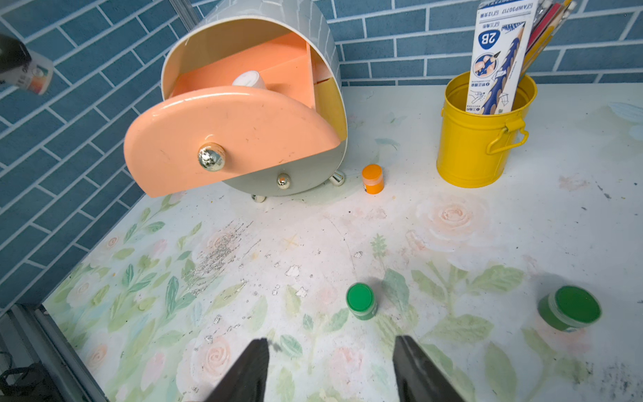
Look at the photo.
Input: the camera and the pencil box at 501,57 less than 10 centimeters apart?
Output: No.
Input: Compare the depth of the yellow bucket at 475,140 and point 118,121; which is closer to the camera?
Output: It looks like the yellow bucket at 475,140 is nearer.
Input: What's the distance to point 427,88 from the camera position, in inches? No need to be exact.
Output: Roughly 21 inches.
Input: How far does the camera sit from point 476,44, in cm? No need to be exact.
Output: Roughly 26 centimeters.
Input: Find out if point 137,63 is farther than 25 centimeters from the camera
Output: Yes.
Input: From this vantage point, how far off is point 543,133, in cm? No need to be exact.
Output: It's roughly 37 centimeters from the lens.
